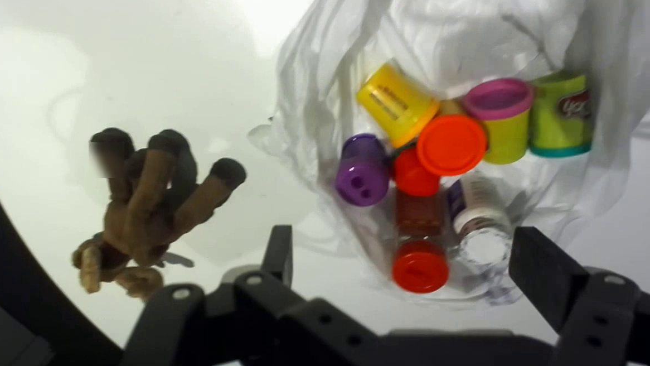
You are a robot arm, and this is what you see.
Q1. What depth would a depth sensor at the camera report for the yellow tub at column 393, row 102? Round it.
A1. About 32 centimetres.

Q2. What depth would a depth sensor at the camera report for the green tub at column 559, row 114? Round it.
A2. About 31 centimetres.

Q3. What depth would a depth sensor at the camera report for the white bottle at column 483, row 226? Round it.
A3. About 32 centimetres.

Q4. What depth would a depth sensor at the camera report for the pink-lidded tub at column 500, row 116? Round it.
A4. About 31 centimetres.

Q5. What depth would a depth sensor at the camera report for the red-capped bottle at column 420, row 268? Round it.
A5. About 31 centimetres.

